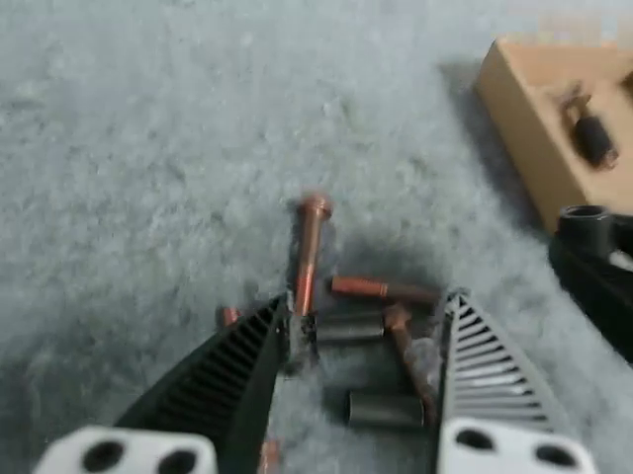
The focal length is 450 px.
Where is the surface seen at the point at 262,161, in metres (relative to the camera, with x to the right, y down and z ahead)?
(-0.030, -0.044, 0.249)

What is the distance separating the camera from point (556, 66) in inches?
11.73

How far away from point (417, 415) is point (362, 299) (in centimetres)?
5.7

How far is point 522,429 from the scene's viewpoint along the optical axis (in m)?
0.075

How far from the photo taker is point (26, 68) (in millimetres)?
264

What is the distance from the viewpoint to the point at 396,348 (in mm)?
207

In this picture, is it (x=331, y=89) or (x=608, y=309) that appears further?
(x=331, y=89)

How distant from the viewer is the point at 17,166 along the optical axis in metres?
0.232

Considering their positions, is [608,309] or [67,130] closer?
[608,309]

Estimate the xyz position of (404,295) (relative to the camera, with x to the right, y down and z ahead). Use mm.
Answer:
(43, 27, 217)

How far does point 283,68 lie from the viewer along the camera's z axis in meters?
0.286

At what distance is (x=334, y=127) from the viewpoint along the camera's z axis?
0.872 feet

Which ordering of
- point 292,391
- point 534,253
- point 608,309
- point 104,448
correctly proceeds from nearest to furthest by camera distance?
point 104,448
point 608,309
point 292,391
point 534,253

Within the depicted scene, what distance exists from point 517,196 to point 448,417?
0.672ft

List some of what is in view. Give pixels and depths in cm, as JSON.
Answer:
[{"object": "loose bolts", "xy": [311, 248], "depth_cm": 22.2}]

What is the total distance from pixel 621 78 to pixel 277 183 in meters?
0.261

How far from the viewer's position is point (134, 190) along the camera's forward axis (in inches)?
9.15

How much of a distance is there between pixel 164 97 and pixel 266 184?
0.280ft
